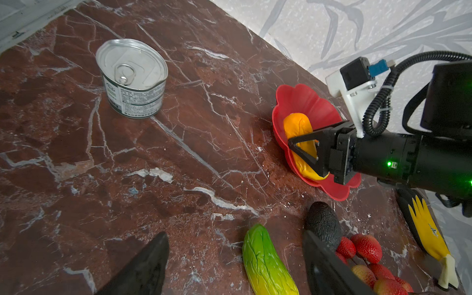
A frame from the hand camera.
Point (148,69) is 6.1 cm above the tabletop.
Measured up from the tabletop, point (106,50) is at 6.3 cm.
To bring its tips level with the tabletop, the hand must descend 14.8 cm.
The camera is 24.4 cm above the tabletop.
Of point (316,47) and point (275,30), point (316,47) is higher.
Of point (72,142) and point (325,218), point (72,142) is lower.
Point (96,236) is 0.0 cm above the tabletop.
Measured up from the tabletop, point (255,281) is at 2.6 cm.
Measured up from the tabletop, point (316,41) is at 6.6 cm.
